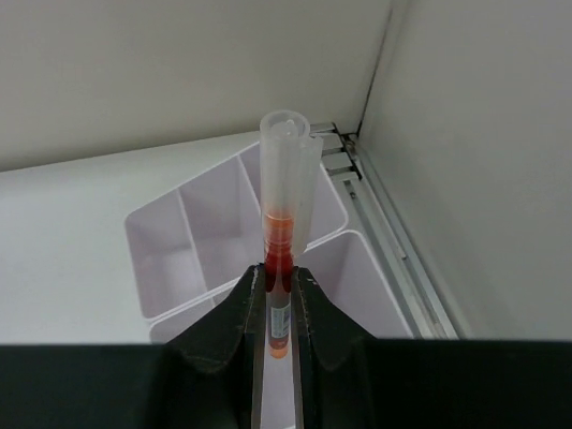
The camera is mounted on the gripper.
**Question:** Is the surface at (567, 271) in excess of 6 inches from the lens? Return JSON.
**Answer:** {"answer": true}

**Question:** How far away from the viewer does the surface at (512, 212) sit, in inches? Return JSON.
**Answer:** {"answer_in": 13.3}

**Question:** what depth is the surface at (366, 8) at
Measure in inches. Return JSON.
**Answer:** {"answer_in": 16.0}

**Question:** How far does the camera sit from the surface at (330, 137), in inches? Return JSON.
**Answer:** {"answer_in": 20.6}

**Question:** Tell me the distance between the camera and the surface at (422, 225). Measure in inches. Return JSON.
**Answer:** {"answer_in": 18.2}

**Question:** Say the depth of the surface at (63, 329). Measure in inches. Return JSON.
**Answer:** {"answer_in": 13.8}

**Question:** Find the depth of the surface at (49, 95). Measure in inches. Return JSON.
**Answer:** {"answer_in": 15.0}

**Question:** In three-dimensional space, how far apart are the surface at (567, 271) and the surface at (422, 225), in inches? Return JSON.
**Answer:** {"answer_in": 6.8}

